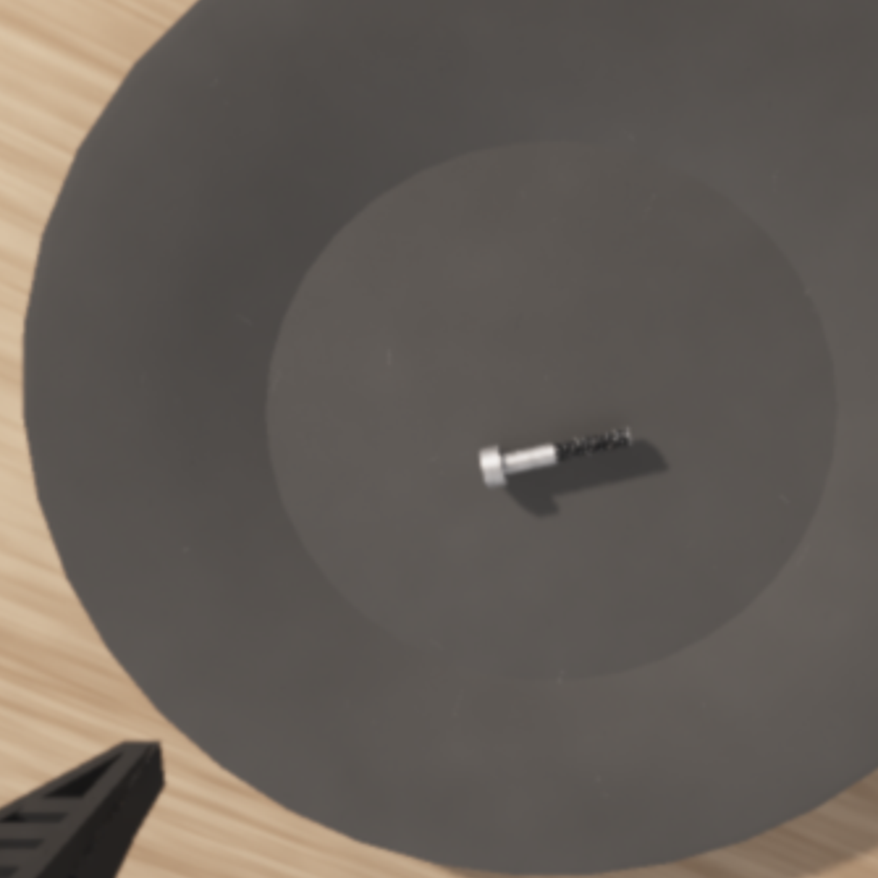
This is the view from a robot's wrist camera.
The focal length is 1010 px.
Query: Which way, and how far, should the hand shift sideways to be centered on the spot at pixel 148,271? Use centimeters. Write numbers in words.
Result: Left: nine centimetres
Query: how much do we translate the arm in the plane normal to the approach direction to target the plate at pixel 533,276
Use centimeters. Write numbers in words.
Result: Left: zero centimetres and up: four centimetres
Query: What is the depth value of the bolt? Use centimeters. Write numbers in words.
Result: Twenty-three centimetres
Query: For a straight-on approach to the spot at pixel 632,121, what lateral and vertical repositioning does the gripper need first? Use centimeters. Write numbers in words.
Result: Right: two centimetres and up: eight centimetres
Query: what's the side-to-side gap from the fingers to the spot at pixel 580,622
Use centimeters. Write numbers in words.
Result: Right: one centimetre
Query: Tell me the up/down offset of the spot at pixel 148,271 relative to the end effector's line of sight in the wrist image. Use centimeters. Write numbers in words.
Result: Up: five centimetres
